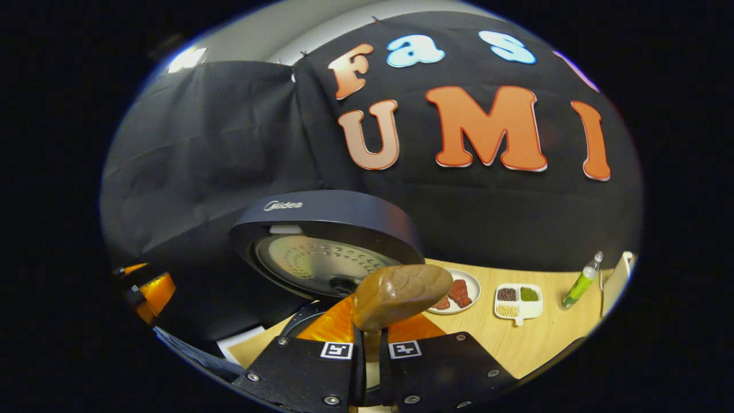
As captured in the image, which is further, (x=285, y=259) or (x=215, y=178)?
(x=215, y=178)

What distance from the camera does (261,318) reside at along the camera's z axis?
2.143 feet

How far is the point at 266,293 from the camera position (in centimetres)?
75.3

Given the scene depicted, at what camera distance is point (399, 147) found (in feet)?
2.074

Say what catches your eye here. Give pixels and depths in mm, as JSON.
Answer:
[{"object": "wooden spoon", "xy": [401, 295], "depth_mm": 68}]

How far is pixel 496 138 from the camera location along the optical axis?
42.0 cm

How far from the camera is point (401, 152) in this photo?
0.636 meters

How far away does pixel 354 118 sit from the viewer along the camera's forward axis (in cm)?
70.0

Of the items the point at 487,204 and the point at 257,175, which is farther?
the point at 257,175

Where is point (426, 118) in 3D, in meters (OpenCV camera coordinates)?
(0.195, -0.349, 0.523)

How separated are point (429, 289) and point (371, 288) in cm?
2.7

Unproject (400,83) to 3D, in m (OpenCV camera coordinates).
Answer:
(0.115, -0.515, 0.502)

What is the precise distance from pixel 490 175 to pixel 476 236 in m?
0.251

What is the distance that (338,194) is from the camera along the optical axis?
0.134m

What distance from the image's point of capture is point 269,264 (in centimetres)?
20.3

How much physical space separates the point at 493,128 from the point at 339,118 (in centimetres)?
64.2

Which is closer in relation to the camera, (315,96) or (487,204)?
(487,204)

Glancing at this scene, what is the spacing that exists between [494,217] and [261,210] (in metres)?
0.647
